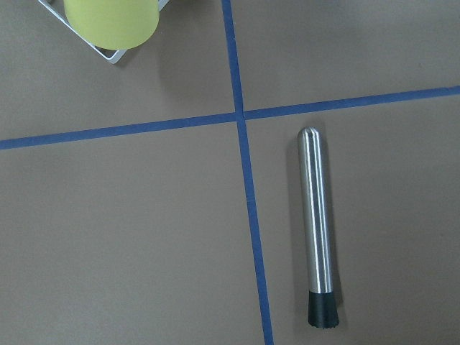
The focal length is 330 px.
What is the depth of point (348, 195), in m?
0.369
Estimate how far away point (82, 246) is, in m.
0.361
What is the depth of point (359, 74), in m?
0.368
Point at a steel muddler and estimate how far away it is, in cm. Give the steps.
Pixel: (317, 230)
Edge pixels: (312, 127), (323, 328)
Apparent span = √((323 - 312)² + (328 - 127)²) = 201 px
Real span ≈ 21.4 cm
Depth = focal length · real span / apparent span = 330 · 21.4 / 201 = 35.1 cm
